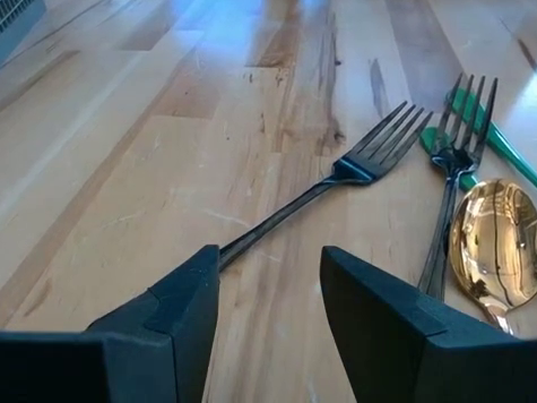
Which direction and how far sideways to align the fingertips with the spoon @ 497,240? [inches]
Right 3.6 in.
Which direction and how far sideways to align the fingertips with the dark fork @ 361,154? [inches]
Right 2.5 in.
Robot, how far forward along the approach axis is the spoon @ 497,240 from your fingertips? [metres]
0.027 m.
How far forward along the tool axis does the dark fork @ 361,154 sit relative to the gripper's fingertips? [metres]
0.108 m.
